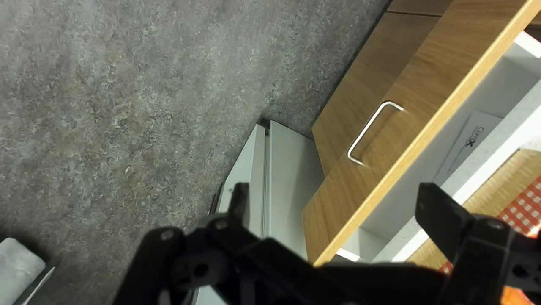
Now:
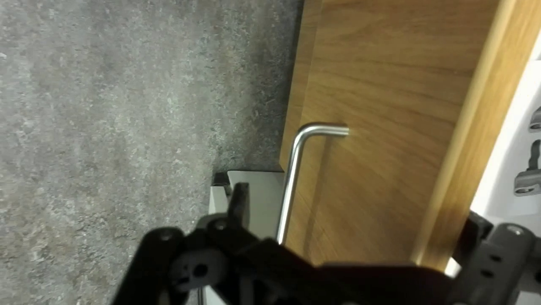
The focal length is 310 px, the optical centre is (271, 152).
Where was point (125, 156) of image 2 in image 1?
[205, 77]
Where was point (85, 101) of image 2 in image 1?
[196, 27]
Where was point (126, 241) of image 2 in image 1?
[178, 139]
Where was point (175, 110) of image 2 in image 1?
[253, 59]
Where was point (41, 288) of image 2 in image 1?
[109, 147]
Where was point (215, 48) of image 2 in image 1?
[302, 26]
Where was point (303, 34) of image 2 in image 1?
[369, 40]
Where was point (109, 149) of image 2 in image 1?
[197, 68]
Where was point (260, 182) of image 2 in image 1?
[291, 139]
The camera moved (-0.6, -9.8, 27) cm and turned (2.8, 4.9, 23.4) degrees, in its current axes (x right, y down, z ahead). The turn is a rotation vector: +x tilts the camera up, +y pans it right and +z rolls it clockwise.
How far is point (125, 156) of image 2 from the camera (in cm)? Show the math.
Same point in image 1: (205, 77)
Lens distortion: small
Corrected for the turn = (205, 77) rotated by (-2.8, -4.9, -23.4) degrees = (156, 129)
Parallax in x = 156 - 125 = 31 px
Pixels from centre = 156 - 271 = -115 px
Depth = (focal length * move right - pixels from centre * move ahead) / parallax = (310 * (-0.6) - (-115) * 27) / 31 = (-186 - (-3105)) / 31 = 2919 / 31 = 94.2 cm
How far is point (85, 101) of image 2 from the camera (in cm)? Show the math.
Same point in image 1: (196, 27)
Lens distortion: small
Corrected for the turn = (196, 27) rotated by (-2.8, -4.9, -23.4) degrees = (128, 86)
Parallax in x = 128 - 85 = 43 px
Pixels from centre = 128 - 271 = -143 px
Depth = (focal length * move right - pixels from centre * move ahead) / parallax = (310 * (-0.6) - (-143) * 27) / 43 = (-186 - (-3861)) / 43 = 3675 / 43 = 85.5 cm
